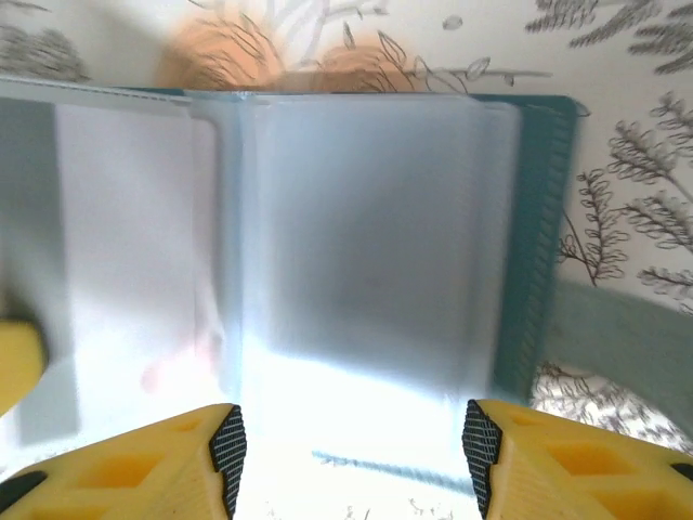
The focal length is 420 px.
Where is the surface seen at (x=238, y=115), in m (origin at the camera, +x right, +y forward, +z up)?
(-0.029, 0.111, 0.038)

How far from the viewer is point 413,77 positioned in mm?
104

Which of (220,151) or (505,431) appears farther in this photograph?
(220,151)

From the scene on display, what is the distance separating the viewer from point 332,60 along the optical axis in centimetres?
10.8

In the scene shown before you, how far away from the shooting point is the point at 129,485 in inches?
2.68

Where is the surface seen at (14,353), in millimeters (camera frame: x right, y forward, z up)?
(-76, 95, -21)

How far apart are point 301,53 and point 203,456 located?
97mm

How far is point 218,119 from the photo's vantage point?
11.1 cm

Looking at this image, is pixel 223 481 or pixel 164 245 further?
pixel 164 245

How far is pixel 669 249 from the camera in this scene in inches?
3.81

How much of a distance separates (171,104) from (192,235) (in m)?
0.04

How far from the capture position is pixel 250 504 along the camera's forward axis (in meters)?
0.14

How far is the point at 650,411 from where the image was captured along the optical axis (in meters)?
0.10

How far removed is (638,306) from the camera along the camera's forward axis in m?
0.10

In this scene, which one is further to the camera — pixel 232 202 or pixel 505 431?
pixel 232 202

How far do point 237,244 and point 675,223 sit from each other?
0.349 ft

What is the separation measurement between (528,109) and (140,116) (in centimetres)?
9.5

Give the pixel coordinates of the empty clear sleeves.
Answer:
(367, 239)
